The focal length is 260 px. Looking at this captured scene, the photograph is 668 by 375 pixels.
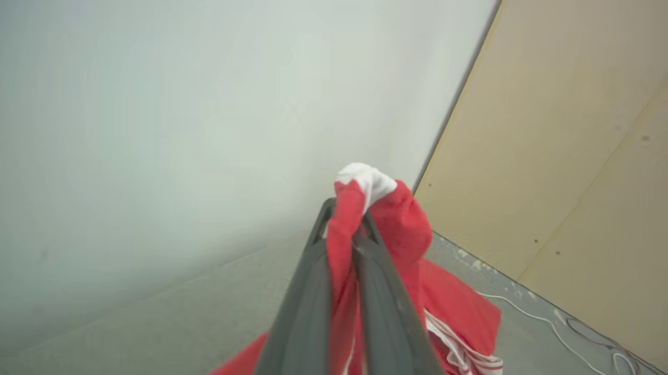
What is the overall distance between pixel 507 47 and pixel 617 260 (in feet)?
2.195

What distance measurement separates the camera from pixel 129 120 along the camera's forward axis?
331 millimetres

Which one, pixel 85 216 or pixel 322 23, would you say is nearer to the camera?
pixel 85 216

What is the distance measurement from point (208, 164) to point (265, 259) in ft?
0.646

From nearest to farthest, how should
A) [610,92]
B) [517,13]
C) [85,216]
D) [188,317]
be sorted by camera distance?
[188,317], [85,216], [610,92], [517,13]

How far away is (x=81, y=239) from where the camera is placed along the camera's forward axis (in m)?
0.349

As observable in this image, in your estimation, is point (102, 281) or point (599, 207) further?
point (599, 207)

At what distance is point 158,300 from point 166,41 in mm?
332

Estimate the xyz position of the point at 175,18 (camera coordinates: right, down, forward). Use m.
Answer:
(-0.211, -0.234, 0.316)

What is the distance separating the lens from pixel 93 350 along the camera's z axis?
0.755 feet

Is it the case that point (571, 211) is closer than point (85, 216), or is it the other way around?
point (85, 216)

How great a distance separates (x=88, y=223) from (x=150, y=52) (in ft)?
0.832

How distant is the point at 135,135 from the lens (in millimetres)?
344

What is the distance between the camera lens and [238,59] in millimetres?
398

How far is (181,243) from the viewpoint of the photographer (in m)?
0.478

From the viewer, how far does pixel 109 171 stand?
0.340 meters

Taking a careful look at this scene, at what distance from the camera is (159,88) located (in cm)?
34.1

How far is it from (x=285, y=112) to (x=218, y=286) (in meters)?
0.333

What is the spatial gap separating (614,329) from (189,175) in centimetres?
113.4

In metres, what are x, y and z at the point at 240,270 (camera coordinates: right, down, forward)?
(-0.147, 0.109, 0.383)

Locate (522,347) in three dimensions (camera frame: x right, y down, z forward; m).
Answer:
(0.324, 0.263, 0.435)

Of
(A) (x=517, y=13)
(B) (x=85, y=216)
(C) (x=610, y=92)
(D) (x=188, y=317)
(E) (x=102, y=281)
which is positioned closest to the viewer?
(D) (x=188, y=317)

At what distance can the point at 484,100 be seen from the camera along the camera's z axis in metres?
0.802
